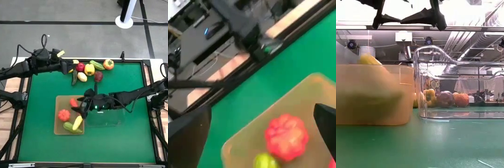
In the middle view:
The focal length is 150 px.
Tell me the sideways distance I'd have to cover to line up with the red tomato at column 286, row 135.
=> right 0.052 metres
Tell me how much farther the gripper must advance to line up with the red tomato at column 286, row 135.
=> 0.124 metres
